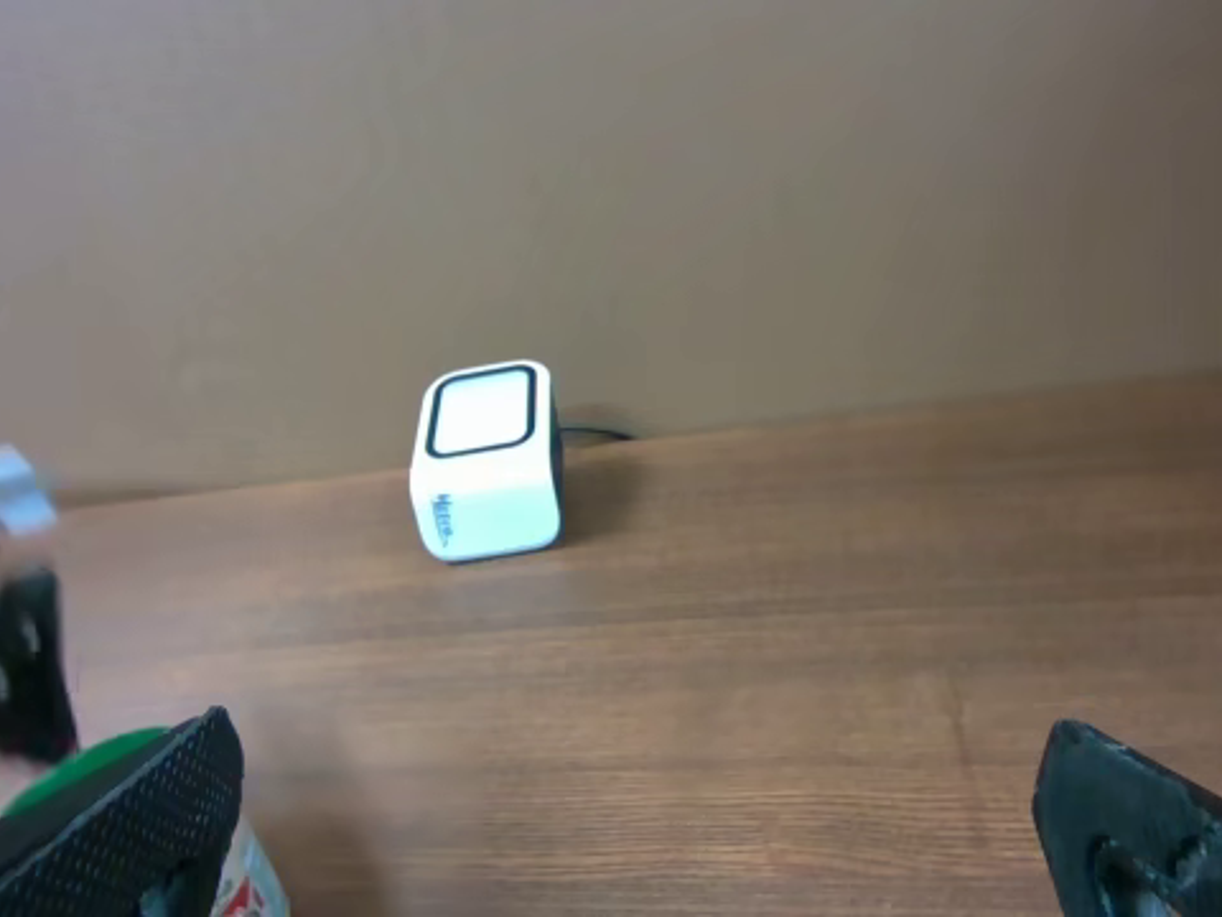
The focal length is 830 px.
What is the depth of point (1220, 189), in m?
0.527
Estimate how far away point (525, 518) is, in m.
0.509
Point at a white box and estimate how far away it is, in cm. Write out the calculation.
Position in the image: (490, 459)
Opposite edges: (431, 554), (552, 378)
Span in the image = sqrt((552 - 431)^2 + (554 - 378)^2) = 214 px
Actual span: about 13.9 cm
Depth = focal length * actual span / span in the image = 830 * 13.9 / 214 = 53.9 cm
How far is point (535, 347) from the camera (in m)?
0.626
